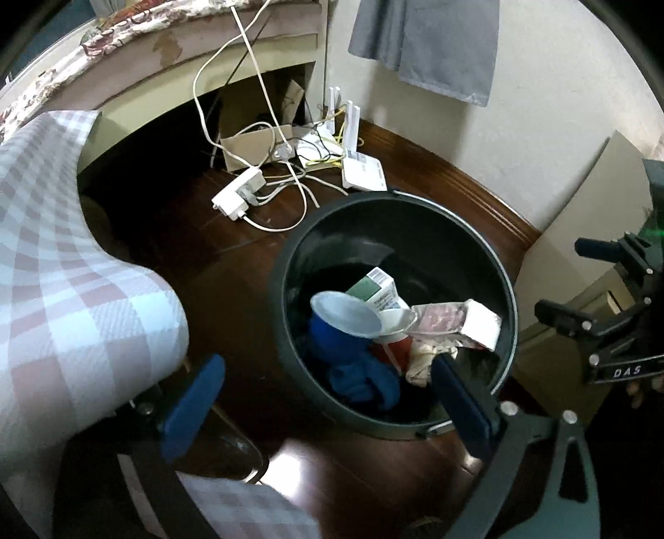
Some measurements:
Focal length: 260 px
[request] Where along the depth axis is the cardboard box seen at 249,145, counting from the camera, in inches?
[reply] 22.7 inches
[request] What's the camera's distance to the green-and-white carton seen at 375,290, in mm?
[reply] 346 millimetres
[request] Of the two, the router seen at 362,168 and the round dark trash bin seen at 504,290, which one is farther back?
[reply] The router
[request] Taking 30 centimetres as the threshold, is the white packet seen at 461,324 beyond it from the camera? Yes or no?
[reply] No
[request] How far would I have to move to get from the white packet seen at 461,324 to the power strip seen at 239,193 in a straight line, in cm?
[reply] 52.2 centimetres
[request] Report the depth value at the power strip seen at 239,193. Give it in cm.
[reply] 53.8 centimetres
